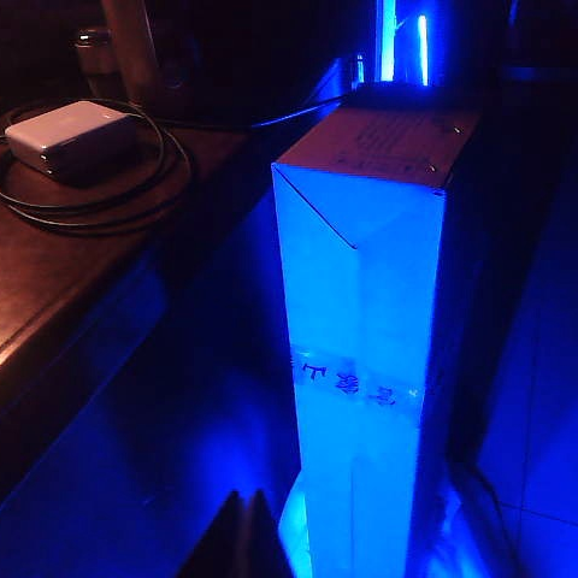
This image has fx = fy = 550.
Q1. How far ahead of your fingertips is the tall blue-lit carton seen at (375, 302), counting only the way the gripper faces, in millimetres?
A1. Looks like 260 millimetres.

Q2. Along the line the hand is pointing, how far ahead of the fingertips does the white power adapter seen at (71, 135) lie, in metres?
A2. Estimated 0.362 metres.

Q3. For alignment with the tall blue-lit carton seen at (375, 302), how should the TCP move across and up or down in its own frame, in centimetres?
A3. The gripper should go 5.8 centimetres right and 12.8 centimetres down.

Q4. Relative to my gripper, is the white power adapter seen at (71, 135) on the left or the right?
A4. left

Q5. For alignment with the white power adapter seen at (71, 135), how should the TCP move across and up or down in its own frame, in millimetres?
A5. Aligning the claw with the white power adapter seen at (71, 135) in the gripper frame takes 174 millimetres left and 41 millimetres down.

